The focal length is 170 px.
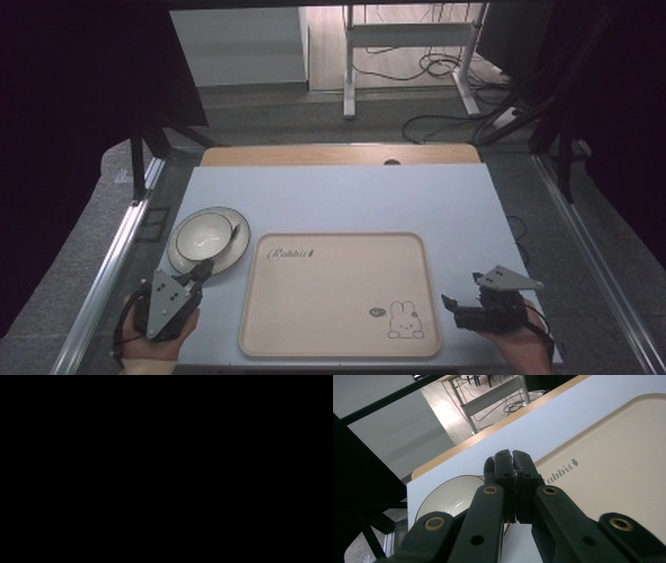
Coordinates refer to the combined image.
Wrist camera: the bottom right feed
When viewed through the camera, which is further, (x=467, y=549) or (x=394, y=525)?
(x=394, y=525)

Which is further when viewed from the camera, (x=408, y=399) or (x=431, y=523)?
(x=408, y=399)

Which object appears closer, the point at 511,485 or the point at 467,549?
the point at 467,549

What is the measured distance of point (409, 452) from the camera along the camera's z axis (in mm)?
1730

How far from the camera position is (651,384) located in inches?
16.49

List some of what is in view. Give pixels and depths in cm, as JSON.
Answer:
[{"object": "bowl", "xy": [451, 496], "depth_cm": 28.3}]

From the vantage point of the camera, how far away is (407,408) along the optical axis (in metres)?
1.57

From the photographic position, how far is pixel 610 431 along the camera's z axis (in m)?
0.34

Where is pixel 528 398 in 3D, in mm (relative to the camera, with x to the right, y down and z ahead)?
(367, -892, 2128)

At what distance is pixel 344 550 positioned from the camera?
1.03m

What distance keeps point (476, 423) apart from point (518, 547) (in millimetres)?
2356

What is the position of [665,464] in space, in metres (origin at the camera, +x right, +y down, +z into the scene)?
(0.245, -0.007, 0.250)

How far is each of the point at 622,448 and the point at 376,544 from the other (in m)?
1.41

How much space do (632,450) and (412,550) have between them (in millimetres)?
352

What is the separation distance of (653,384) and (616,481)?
1.116ft

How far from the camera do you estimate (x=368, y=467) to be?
1.14 meters

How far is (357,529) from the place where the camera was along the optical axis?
3.719 ft

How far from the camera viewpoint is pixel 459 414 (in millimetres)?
2961
